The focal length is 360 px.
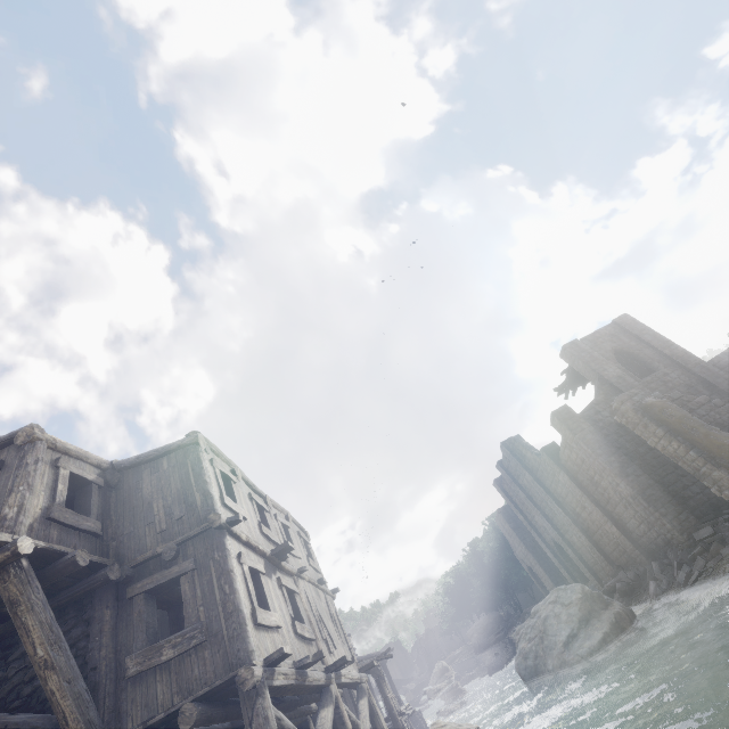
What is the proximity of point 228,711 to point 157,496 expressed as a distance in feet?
14.6

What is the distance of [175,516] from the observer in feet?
26.3

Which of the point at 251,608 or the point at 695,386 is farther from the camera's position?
the point at 695,386

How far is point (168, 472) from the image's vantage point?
9.05 m

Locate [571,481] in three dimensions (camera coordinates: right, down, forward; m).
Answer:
(14.69, 8.30, 25.91)

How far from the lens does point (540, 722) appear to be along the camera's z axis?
16.2 m

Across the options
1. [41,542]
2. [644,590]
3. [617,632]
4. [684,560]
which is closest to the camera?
[41,542]

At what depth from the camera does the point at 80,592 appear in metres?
6.96

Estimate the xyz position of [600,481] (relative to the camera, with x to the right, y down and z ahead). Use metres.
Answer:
(15.09, 7.45, 23.27)

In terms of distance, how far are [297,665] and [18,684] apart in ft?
16.0

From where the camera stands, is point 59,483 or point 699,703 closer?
point 59,483

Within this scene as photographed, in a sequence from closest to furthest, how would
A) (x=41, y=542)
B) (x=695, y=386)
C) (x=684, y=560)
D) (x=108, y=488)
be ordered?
(x=41, y=542)
(x=108, y=488)
(x=684, y=560)
(x=695, y=386)

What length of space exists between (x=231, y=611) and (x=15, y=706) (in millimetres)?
3709

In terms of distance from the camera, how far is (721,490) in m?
15.9

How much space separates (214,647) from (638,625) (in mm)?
20595

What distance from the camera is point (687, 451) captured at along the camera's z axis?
16.5 metres

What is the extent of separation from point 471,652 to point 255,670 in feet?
262

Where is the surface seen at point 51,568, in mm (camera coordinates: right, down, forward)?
(-5415, 3541, 6312)

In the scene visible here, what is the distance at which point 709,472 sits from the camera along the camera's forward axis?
16.0m

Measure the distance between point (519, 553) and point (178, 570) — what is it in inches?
1854

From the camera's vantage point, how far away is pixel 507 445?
33.7 meters

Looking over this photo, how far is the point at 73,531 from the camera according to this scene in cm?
721
